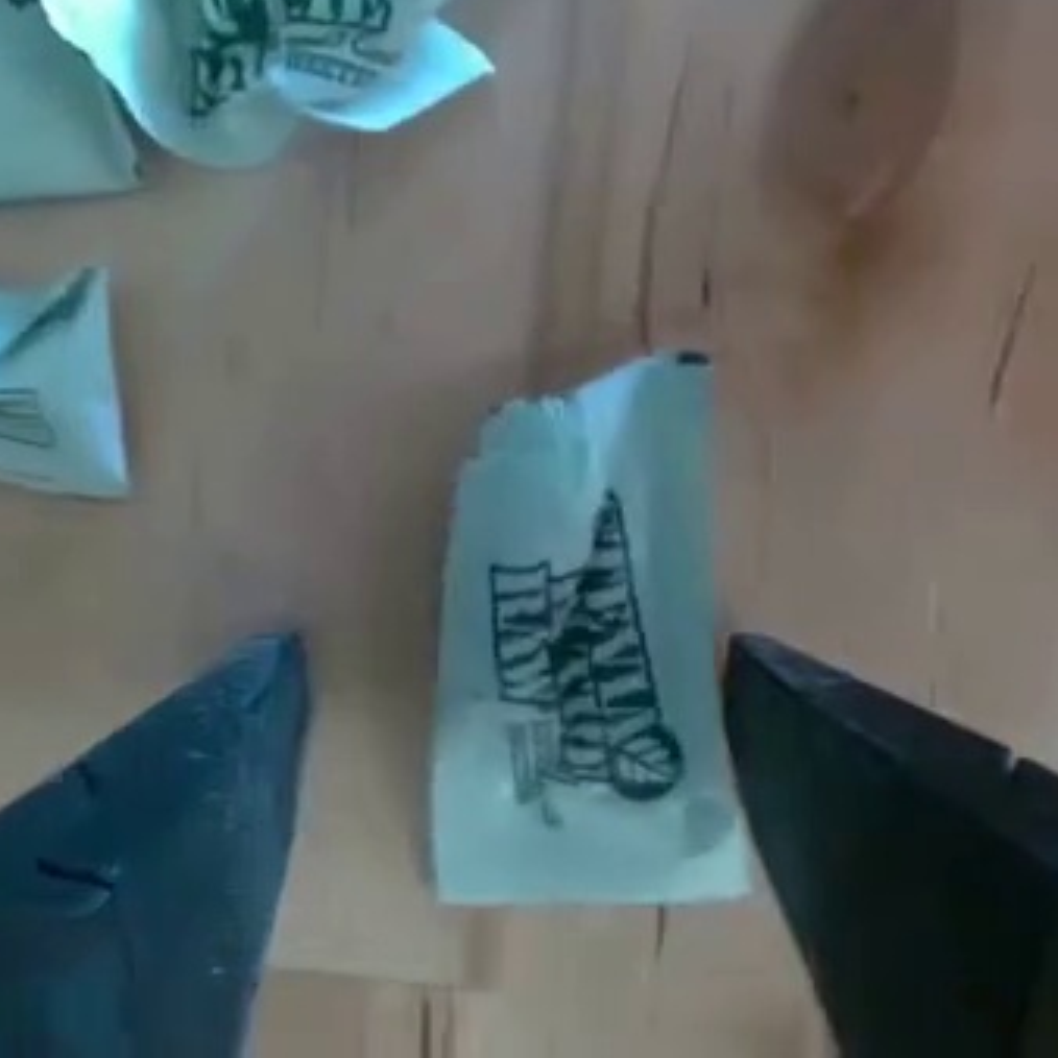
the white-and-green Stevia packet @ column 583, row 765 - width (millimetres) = 29
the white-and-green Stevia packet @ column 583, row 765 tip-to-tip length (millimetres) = 56
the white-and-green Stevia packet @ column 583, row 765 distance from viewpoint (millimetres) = 109
